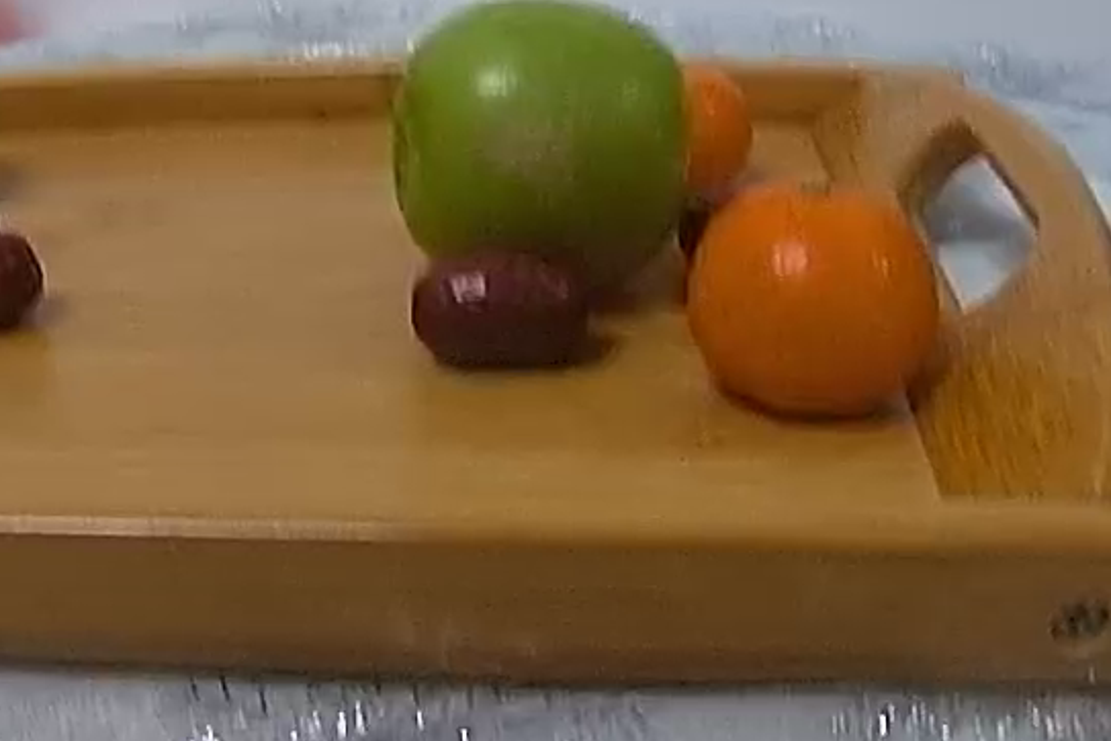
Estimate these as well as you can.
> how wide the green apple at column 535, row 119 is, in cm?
5.5 cm, roughly.
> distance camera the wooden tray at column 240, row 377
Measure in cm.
Maybe 26.6 cm.
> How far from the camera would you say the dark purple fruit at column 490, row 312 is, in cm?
25.7 cm, roughly.
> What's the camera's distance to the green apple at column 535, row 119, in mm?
Approximately 259 mm.
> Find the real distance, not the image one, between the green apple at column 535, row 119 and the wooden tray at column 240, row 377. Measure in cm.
Roughly 6.9 cm in a straight line.
